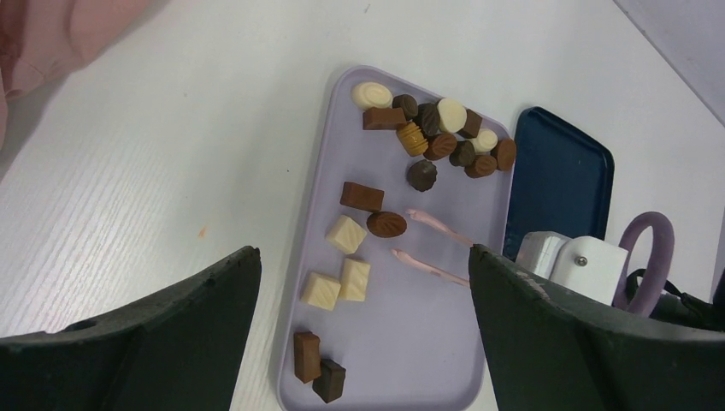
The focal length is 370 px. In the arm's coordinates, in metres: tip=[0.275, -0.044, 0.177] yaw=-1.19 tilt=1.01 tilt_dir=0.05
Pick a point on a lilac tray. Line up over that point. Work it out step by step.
Lilac tray: at (401, 337)
Spot straight below the gripper: (271, 240)
Gap right in the image ≈ 0.122 m
Gap up in the image ≈ -0.096 m
Image right, in the arm's axes = (cos(yaw), sin(yaw)) = (cos(-1.19), sin(-1.19)) = (0.372, -0.928)
Image up, in the arm's axes = (-sin(yaw), cos(yaw)) = (0.928, 0.372)
Move = gap right · image right + gap up · image up = 0.122 · (0.372, -0.928) + (-0.096) · (0.928, 0.372) = (-0.044, -0.149) m
Goal = tip + move = (0.275, -0.044) + (-0.044, -0.149) = (0.231, -0.193) m
Distance to move = √((-0.044)² + (-0.149)²) = 0.155 m
Lined up before moving (within 0.02 m)? 0.155 ≥ 0.02, so no
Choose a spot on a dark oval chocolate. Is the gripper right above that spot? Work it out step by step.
Dark oval chocolate: at (386, 223)
Spot straight below the gripper: (271, 240)
Gap right in the image ≈ 0.098 m
Gap up in the image ≈ 0.013 m
Image right, in the arm's axes = (cos(yaw), sin(yaw)) = (cos(-1.19), sin(-1.19)) = (0.372, -0.928)
Image up, in the arm's axes = (-sin(yaw), cos(yaw)) = (0.928, 0.372)
Move = gap right · image right + gap up · image up = 0.098 · (0.372, -0.928) + 0.013 · (0.928, 0.372) = (0.049, -0.086) m
Goal = tip + move = (0.275, -0.044) + (0.049, -0.086) = (0.324, -0.130) m
Distance to move = √(0.049² + (-0.086)²) = 0.099 m
Lined up (within 0.02 m)? 0.099 ≥ 0.02, so no
